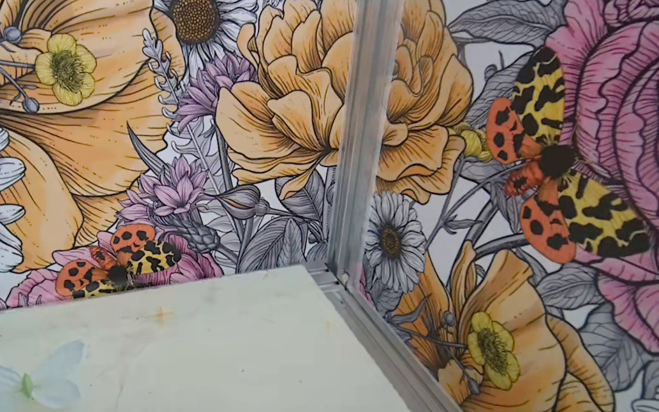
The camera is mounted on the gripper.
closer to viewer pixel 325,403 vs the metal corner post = Pixel 325,403.
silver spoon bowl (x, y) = Silver spoon bowl not found.
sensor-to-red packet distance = Can't see any red packet.
